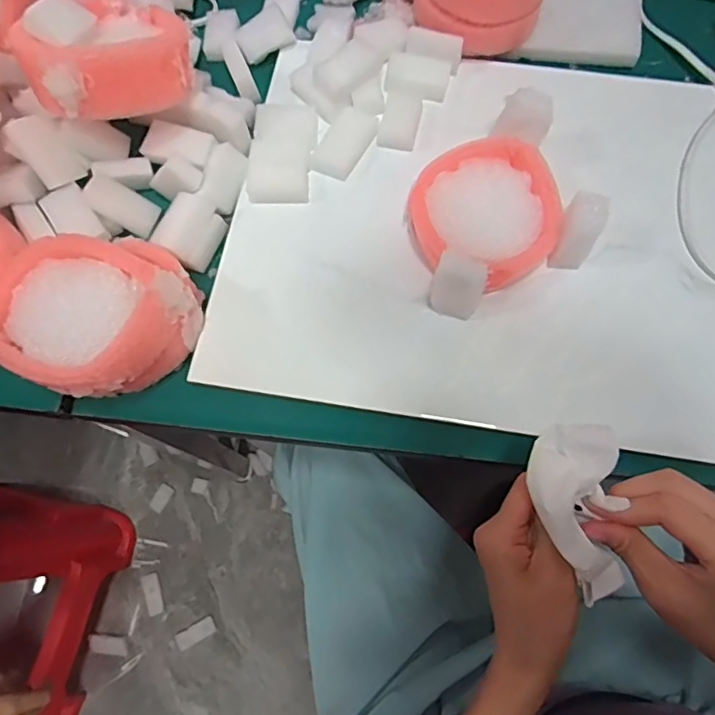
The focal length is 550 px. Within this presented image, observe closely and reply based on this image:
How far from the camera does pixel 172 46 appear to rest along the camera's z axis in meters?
0.363

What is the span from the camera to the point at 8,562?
828mm

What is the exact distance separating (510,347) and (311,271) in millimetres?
148

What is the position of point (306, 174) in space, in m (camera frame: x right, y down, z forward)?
(-0.037, -0.135, 0.409)

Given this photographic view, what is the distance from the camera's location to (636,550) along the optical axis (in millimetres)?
266

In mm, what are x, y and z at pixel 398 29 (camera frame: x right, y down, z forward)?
(32, -257, 434)

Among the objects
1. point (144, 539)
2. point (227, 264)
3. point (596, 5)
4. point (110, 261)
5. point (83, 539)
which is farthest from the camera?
point (144, 539)

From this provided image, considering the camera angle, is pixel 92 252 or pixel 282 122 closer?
pixel 92 252

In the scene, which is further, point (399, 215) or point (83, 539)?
point (83, 539)

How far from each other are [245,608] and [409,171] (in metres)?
0.906

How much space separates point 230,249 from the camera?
40.3cm

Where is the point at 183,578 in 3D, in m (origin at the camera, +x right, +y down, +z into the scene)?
(-0.327, 0.416, 1.045)

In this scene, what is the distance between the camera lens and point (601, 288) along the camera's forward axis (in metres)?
0.373

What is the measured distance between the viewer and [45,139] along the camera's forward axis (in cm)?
39.1

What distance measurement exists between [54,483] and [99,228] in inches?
36.93

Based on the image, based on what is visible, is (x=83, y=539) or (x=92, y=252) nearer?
(x=92, y=252)

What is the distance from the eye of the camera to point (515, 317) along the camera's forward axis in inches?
14.59

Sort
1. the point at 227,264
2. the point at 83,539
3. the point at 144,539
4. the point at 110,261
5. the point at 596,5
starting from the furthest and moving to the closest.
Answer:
the point at 144,539
the point at 83,539
the point at 596,5
the point at 227,264
the point at 110,261

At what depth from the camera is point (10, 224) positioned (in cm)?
38.5

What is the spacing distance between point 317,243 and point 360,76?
0.131m

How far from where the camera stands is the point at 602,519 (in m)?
0.270

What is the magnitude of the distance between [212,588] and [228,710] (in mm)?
205

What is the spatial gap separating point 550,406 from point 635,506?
0.103m
